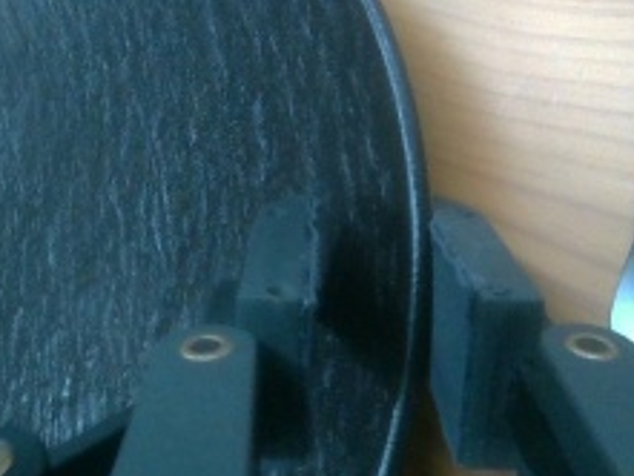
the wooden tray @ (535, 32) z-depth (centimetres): 11.2
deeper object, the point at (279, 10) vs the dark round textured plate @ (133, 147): dark round textured plate @ (133, 147)
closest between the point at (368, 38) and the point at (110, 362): point at (368, 38)
